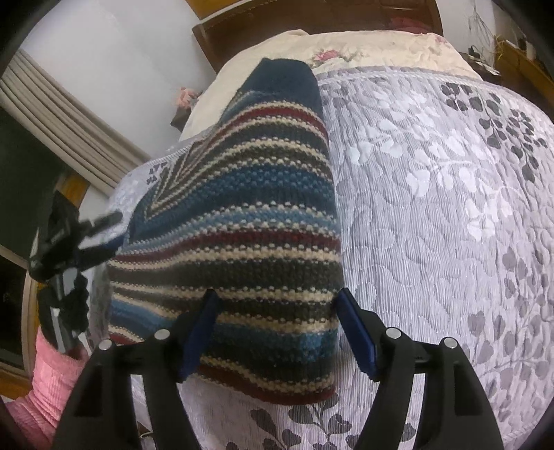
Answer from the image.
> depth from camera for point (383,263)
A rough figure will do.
16 cm
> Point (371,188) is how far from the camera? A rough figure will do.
19 cm
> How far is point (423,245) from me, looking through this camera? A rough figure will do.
15 cm
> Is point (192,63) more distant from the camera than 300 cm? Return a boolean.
false
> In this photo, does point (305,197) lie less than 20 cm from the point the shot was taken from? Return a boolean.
true
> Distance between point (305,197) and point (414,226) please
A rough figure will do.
11 cm
